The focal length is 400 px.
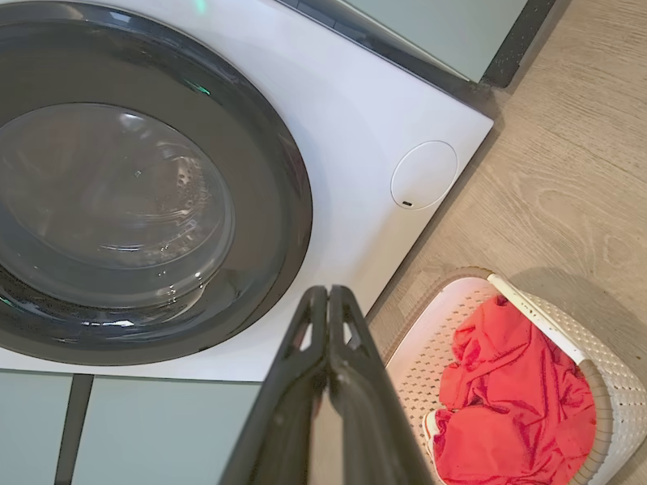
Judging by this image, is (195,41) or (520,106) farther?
(520,106)

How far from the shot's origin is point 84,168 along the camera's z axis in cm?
47.0

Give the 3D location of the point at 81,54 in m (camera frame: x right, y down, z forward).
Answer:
(-0.229, -0.178, 0.365)

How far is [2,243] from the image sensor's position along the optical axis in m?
0.485

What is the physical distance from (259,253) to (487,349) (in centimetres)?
31.5

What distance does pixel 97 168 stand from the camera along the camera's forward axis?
18.68 inches

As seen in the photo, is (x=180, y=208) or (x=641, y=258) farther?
(x=180, y=208)

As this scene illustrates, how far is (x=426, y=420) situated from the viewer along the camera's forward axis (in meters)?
0.546

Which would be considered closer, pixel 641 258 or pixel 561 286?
pixel 641 258

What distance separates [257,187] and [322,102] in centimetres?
13.3

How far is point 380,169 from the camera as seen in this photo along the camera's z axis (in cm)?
57.2

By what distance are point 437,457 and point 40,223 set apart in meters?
0.578

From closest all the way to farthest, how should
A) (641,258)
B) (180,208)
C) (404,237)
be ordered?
(641,258)
(180,208)
(404,237)

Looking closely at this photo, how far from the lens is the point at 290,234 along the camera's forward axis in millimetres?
544

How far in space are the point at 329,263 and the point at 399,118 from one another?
9.85 inches

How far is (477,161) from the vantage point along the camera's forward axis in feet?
2.091

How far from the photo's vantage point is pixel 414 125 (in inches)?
21.50

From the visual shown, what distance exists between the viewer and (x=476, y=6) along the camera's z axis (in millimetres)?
492

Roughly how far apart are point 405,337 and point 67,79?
464 mm

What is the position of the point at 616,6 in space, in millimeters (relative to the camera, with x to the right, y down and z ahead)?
(376, -302, 488)

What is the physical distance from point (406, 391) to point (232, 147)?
38.7cm

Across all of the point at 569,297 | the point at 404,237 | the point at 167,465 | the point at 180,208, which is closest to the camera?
the point at 569,297

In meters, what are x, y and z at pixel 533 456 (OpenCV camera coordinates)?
(0.215, 0.220, 0.411)
